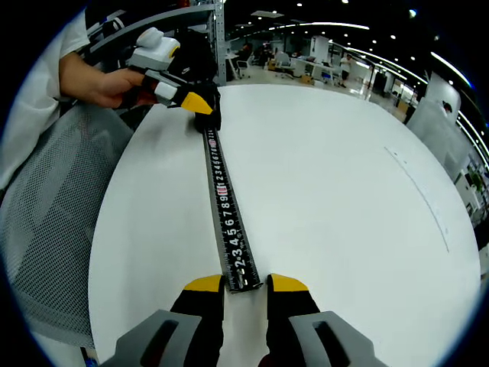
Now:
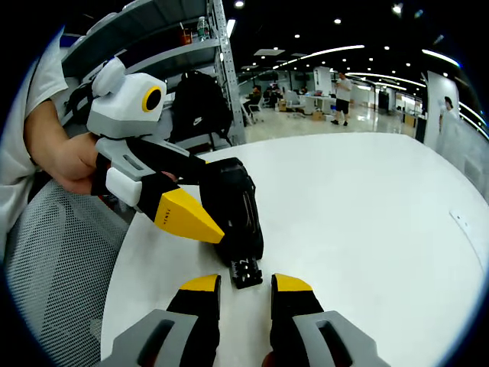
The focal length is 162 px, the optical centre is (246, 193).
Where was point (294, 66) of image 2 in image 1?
[292, 30]
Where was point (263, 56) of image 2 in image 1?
[260, 17]
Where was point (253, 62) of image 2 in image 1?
[248, 21]
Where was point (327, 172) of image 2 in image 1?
[279, 104]
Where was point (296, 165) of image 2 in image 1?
[258, 99]
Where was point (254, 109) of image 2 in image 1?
[241, 65]
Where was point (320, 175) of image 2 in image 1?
[273, 105]
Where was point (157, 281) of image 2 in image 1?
[154, 150]
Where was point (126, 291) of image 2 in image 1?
[131, 161]
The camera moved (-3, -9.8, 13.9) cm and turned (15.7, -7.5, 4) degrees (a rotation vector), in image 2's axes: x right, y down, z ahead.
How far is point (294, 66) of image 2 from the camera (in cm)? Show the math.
Same point in image 1: (292, 30)
Lens distortion: too large to triangulate
Depth by eye: about 443.0 cm
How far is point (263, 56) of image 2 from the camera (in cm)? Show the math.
Same point in image 1: (260, 17)
Lens distortion: too large to triangulate
Depth by eye: about 429.7 cm
